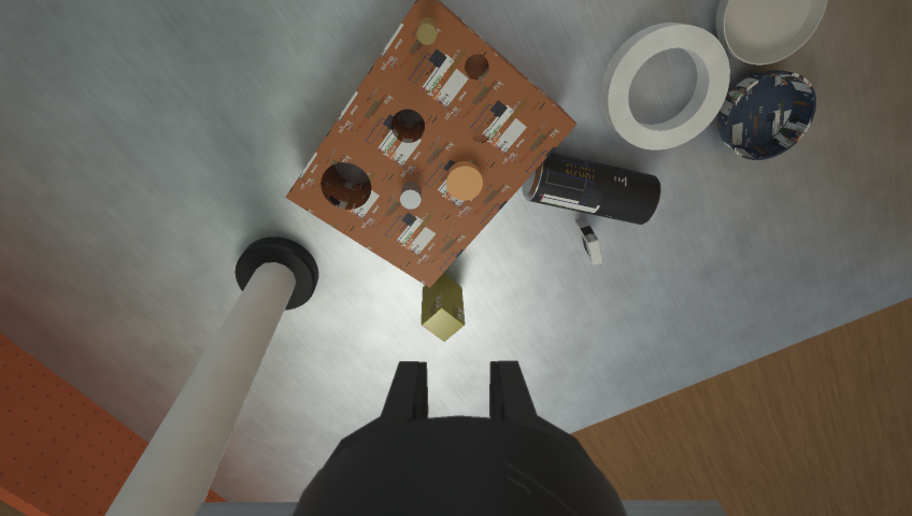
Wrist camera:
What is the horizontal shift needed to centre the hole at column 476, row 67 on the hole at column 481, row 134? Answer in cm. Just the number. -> 6
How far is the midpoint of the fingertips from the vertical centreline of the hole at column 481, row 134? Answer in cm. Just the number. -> 3
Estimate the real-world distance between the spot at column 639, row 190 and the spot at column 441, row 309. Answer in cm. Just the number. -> 23
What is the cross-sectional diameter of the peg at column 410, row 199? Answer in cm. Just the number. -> 2
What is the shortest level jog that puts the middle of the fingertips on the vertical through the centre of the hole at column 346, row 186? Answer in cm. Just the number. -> 11
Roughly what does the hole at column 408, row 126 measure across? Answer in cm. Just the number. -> 3
